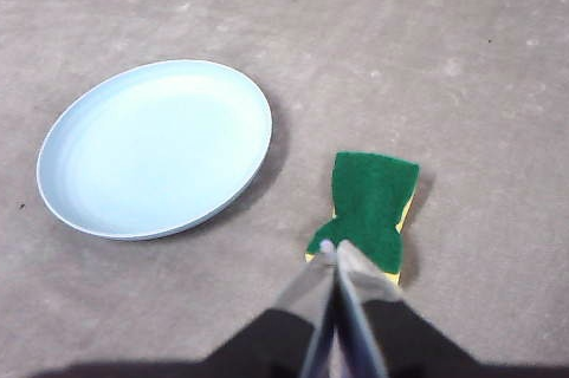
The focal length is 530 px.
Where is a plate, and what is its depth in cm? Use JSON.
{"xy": [166, 141], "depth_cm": 48.8}
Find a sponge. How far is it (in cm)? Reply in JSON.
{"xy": [373, 184], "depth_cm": 40.2}
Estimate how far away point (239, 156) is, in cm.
46.9
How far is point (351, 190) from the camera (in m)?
0.404
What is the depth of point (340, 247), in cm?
13.1
